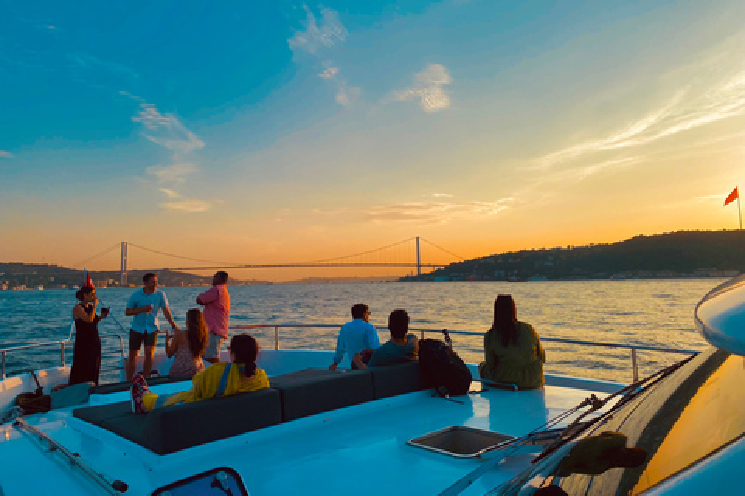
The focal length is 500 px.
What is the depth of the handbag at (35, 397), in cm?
411.3
